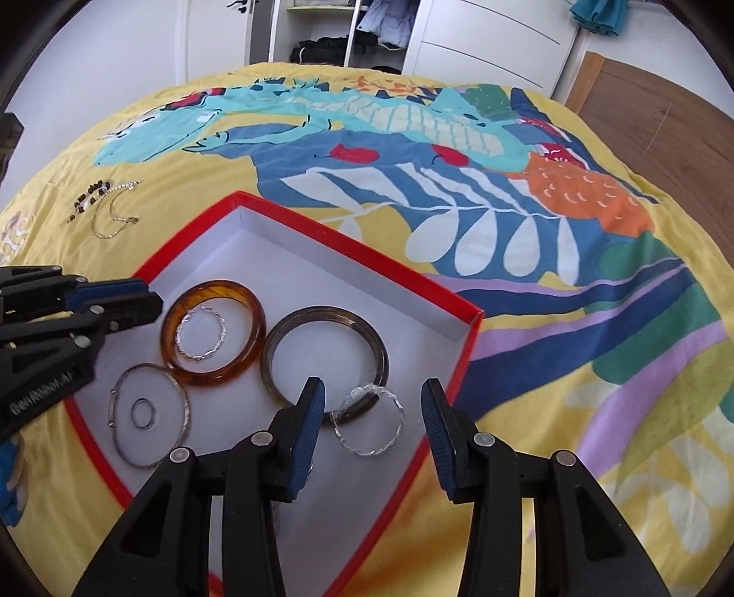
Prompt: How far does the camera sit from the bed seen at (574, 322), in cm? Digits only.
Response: 19.5

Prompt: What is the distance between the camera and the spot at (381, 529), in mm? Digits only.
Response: 93

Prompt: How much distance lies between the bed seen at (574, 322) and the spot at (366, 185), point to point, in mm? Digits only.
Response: 229

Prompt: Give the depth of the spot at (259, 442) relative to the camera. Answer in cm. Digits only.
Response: 7.0

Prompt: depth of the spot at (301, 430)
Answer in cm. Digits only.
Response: 7.8

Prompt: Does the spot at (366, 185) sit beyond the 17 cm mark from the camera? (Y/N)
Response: Y

